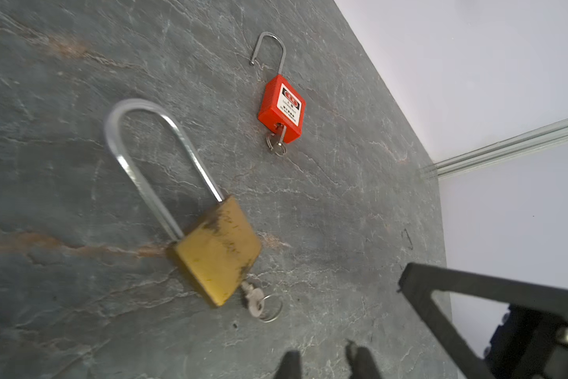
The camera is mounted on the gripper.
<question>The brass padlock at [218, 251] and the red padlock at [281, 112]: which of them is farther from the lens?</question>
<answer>The red padlock, by depth.</answer>
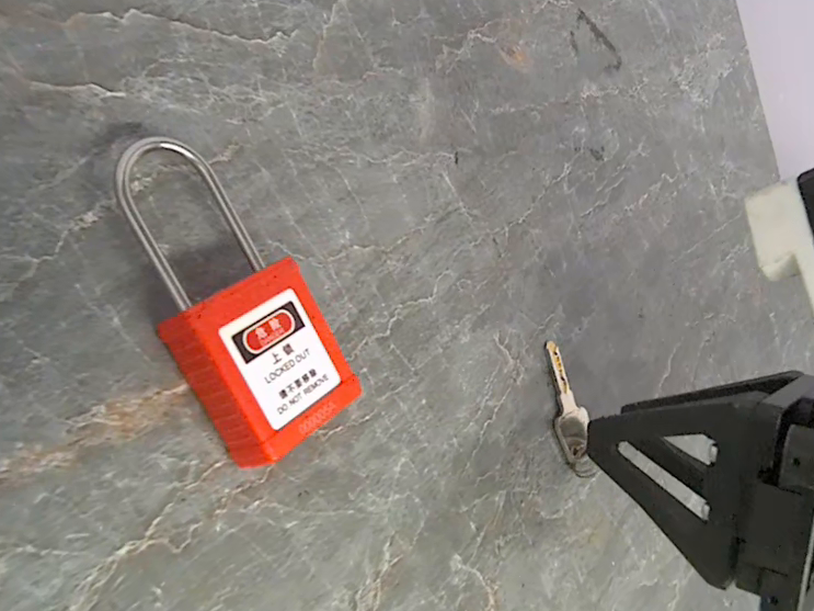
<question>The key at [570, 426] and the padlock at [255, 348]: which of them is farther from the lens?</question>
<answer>The key, by depth.</answer>
